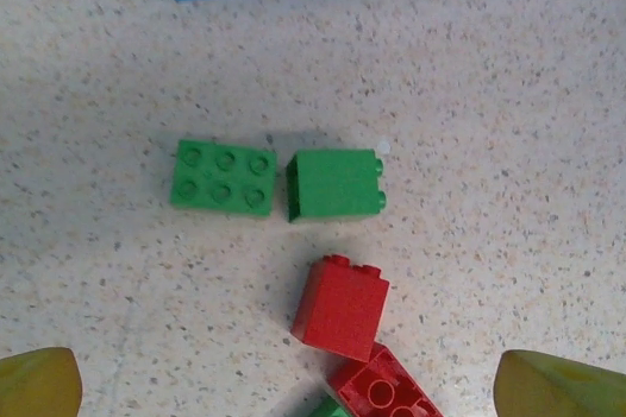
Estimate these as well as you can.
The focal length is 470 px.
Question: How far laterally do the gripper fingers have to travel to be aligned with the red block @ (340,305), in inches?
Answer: Something like 1.0 inches right.

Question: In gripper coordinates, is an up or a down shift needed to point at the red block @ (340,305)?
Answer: Go down.

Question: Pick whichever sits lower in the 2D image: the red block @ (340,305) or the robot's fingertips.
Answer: The robot's fingertips are lower in the 2D image.

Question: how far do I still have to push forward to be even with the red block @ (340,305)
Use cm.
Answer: Around 9.9 centimeters forward.

